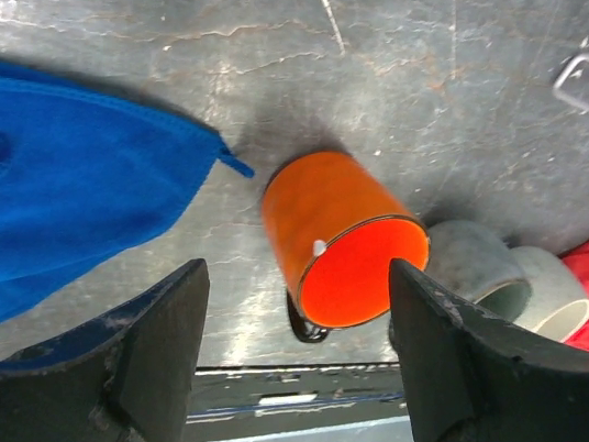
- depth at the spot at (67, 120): 9 in
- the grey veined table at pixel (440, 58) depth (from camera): 11 in
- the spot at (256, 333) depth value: 15 in
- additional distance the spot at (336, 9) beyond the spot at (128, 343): 6 in
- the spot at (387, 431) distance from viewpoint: 25 in
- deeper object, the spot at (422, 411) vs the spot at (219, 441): the spot at (219, 441)
